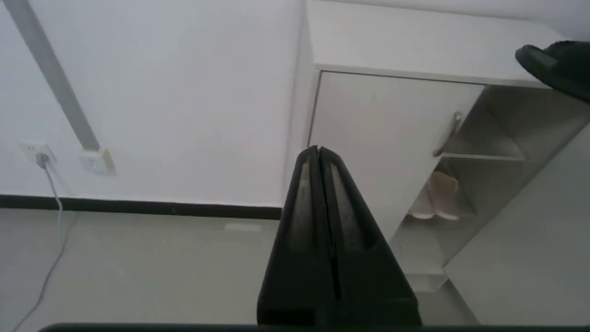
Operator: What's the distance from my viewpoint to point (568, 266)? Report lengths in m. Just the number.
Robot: 0.582
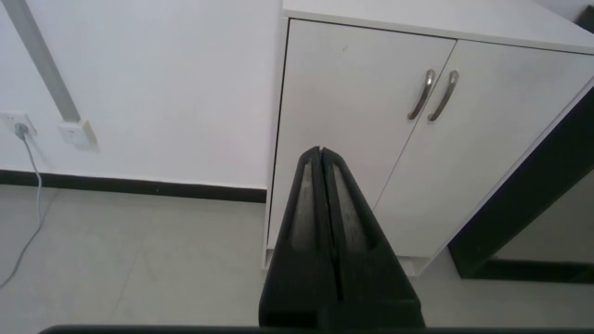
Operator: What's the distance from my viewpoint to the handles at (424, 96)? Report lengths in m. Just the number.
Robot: 0.469
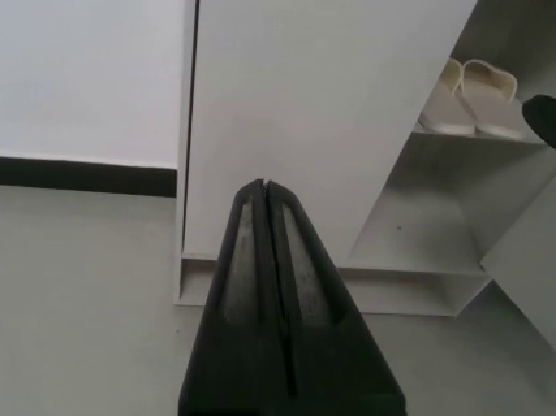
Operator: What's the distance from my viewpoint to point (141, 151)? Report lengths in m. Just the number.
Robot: 0.765
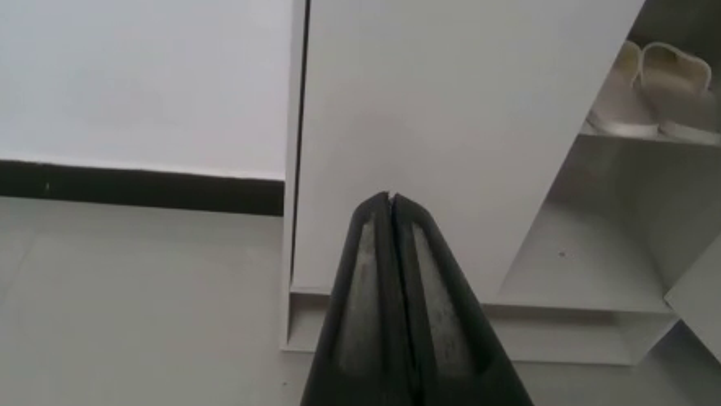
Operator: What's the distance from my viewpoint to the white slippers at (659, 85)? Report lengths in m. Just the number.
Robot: 0.601
